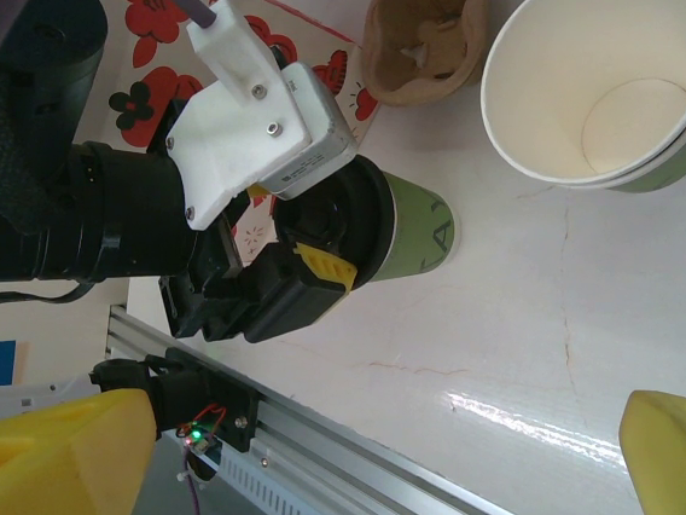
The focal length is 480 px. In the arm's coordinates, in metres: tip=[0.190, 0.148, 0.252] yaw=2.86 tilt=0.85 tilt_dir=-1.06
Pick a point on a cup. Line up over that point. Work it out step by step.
Cup: at (602, 71)
Going straight down, the gripper lands at: (643, 329)
Error right in the picture ≈ -0.004 m
Error up in the picture ≈ 0.141 m
Picture right, in the arm's axes = (cos(yaw), sin(yaw)) = (cos(2.86), sin(2.86)) = (-0.961, 0.278)
Picture up, in the arm's axes = (-sin(yaw), cos(yaw)) = (-0.278, -0.961)
Move = error right × picture right + error up × picture up = -0.004 × (-0.961, 0.278) + 0.141 × (-0.278, -0.961) = (-0.035, -0.137) m
New position = tip + move = (0.190, 0.148) + (-0.035, -0.137) = (0.155, 0.011) m
Length of the move = √((-0.035)² + (-0.137)²) = 0.141 m
Lined up before moving (within 0.02 m)? 0.141 ≥ 0.02, so no
